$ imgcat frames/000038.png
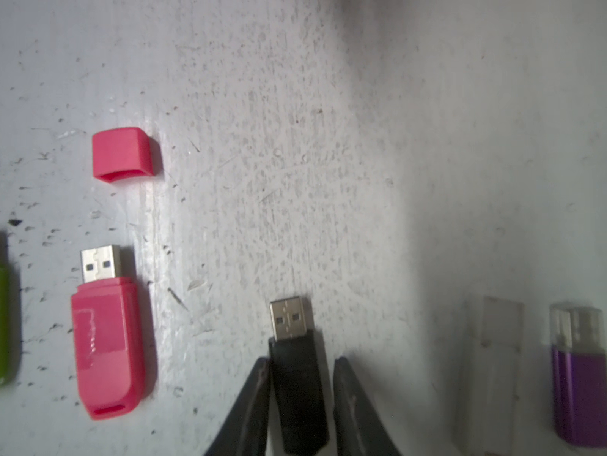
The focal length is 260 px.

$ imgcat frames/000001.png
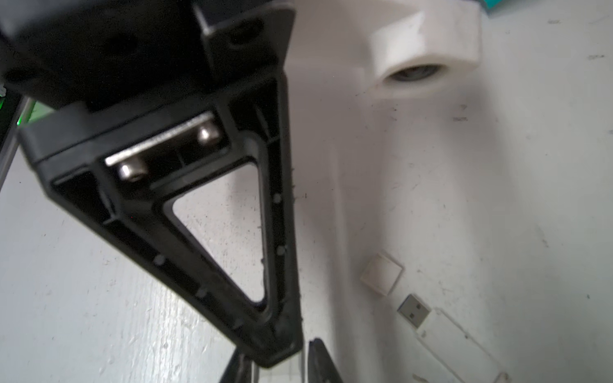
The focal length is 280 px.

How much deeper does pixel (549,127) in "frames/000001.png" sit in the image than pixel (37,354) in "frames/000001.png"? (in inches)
2.3 in
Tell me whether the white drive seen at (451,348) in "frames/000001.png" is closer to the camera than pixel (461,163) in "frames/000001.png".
yes
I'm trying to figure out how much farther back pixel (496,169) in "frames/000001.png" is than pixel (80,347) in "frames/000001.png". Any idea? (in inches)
1.8 in
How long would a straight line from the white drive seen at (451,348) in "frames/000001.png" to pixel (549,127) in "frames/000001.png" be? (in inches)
6.2 in
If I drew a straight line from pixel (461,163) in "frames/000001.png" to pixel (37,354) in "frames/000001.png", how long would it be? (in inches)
11.3 in
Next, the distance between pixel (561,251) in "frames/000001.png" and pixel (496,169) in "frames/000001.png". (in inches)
2.1 in
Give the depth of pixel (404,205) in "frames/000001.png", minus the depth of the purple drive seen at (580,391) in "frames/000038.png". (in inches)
3.4 in
